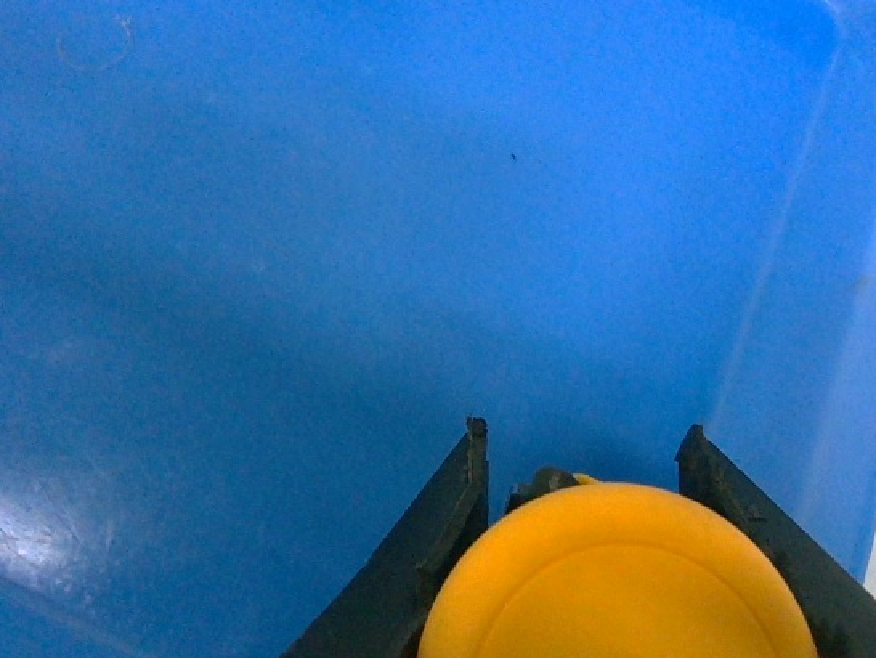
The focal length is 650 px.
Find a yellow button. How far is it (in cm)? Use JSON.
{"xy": [607, 580], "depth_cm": 6.6}
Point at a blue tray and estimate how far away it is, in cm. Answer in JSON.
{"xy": [589, 182], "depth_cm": 15.2}
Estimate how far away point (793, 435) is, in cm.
11.7
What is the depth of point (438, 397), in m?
0.131
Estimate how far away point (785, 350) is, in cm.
12.9
